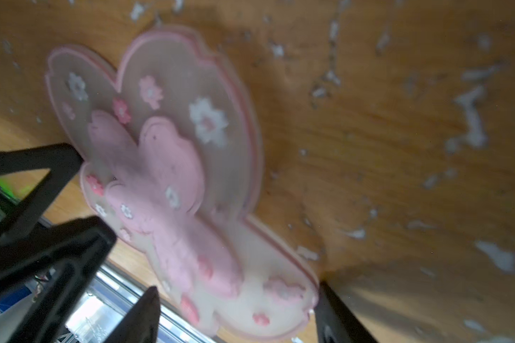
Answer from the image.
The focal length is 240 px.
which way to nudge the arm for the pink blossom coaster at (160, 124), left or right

Left

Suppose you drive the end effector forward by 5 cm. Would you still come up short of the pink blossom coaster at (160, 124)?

No

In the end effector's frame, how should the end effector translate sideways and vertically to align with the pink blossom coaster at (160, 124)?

2.6 cm left and 6.1 cm up

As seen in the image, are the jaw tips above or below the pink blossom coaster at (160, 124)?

Below

